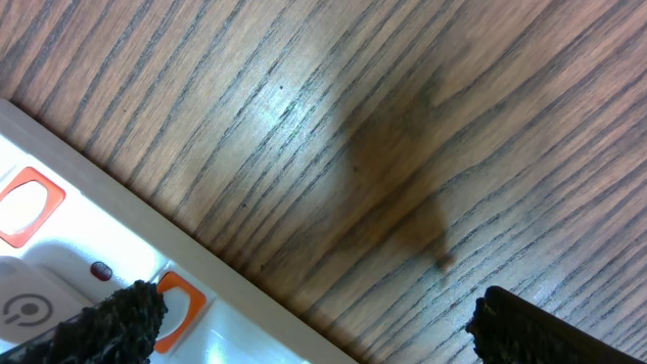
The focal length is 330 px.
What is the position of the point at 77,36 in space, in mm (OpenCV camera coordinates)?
(-82, -49, 109)

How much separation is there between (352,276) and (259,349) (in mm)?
39

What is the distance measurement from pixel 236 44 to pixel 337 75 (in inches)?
1.33

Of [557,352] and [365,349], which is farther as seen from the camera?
[365,349]

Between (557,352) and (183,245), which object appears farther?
(183,245)

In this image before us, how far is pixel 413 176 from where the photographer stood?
10.9 cm

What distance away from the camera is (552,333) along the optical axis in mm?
67

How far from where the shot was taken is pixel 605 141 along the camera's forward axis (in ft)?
0.334

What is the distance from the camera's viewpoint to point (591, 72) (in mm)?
98

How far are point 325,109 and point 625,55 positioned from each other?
0.293 feet

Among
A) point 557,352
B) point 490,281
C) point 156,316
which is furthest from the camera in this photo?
point 490,281

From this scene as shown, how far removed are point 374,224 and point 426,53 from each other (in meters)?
0.057

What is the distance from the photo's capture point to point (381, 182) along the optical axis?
110 mm

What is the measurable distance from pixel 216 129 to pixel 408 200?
0.069 m

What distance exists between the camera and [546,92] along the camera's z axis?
0.100 metres

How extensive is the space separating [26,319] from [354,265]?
90 mm

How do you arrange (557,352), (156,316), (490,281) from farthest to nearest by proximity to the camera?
(490,281) > (156,316) > (557,352)

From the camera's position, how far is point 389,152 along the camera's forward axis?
0.355 feet

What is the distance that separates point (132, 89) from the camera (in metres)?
0.111

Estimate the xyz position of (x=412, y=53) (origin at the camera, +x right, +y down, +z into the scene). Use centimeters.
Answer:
(2.7, -3.9, 10.1)

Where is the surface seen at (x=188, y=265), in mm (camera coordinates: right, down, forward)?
(-43, 27, 106)

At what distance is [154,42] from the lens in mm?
107

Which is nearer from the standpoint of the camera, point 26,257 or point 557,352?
point 557,352
